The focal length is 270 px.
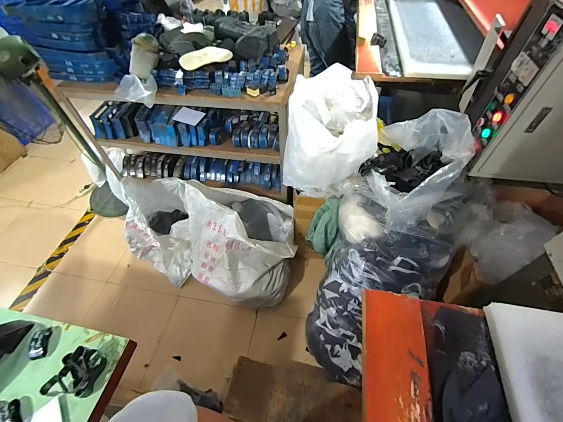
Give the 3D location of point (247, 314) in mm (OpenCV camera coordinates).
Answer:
(-199, 600, 1546)

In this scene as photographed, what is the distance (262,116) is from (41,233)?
176.3 cm

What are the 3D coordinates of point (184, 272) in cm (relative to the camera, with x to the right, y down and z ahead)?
(-58.9, 37.5, 162.4)

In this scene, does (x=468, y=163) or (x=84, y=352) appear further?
(x=468, y=163)

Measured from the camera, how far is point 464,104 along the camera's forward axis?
3.445ft

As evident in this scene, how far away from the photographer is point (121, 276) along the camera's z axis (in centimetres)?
168.0

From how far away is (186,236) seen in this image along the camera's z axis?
59.80 inches

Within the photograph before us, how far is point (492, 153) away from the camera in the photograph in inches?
34.96

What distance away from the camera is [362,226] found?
3.548 feet

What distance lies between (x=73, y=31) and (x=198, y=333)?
153.1cm

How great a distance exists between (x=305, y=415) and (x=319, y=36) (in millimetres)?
2130

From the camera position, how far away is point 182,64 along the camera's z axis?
108.7cm

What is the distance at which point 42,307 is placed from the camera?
1.462 meters

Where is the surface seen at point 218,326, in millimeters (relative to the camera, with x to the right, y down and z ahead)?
(-362, 658, 1523)

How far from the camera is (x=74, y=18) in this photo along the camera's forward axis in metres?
1.070

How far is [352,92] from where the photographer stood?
116.9 cm

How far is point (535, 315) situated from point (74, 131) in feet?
7.456

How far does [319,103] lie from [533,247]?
37.73 inches

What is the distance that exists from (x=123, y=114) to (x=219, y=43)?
24.32 inches

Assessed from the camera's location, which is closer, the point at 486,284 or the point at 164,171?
the point at 486,284

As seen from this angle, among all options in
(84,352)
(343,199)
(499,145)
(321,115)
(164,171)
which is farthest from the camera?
(164,171)

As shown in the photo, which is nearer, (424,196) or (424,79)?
(424,196)

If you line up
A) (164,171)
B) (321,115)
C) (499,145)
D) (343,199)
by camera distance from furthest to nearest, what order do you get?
(164,171), (343,199), (321,115), (499,145)
